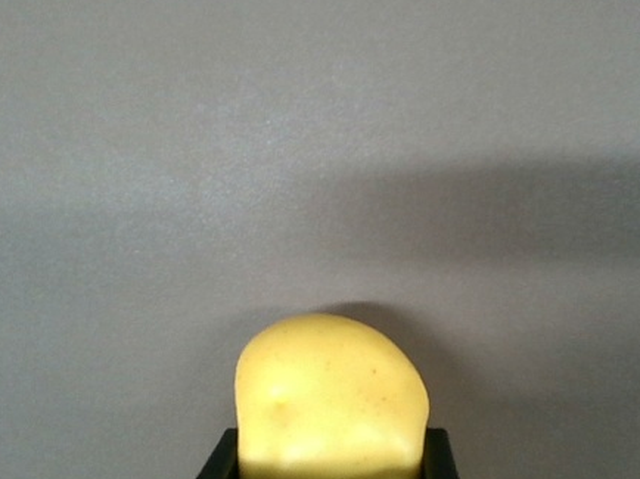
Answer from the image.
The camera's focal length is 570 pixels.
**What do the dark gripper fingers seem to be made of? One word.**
Plastic

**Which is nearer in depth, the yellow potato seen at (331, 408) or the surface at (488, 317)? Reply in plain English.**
The yellow potato seen at (331, 408).

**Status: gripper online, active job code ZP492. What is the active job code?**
The active job code is ZP492.

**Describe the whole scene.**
A smooth, rounded yellow object that looks like a potato sits at the bottom of the view, with dark gripper parts on either side of it. Behind it is a plain grey surface with soft shadows, mostly toward the right.

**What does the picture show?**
A rounded yellow object resembling a potato is between two dark gripper fingers against a plain grey surface.

